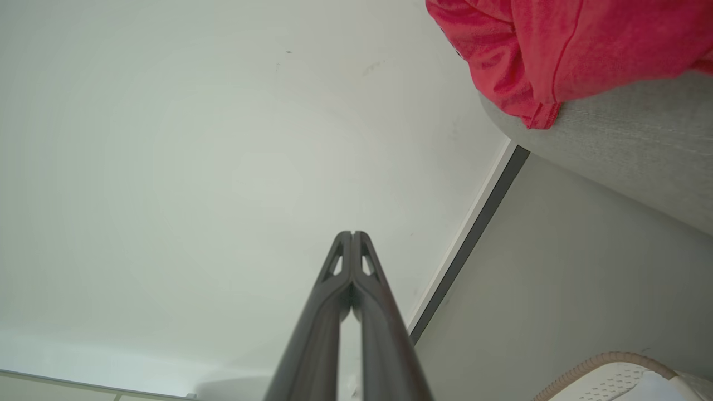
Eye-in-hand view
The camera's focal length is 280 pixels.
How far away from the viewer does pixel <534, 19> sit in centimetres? Looks like 15.8 cm.
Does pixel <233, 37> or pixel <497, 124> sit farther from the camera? Pixel <233, 37> is the more distant one.
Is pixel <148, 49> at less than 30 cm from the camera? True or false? False
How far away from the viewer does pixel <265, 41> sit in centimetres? I'd say 50.1 cm.
